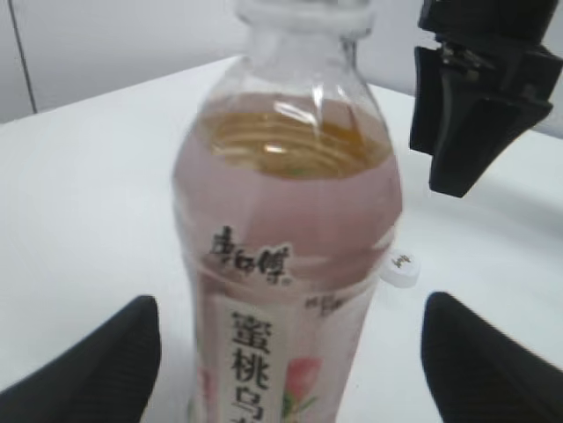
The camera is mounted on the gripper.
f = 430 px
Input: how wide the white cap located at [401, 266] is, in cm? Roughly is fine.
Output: approximately 3 centimeters
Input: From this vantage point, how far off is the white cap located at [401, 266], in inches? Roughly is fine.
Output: approximately 13 inches
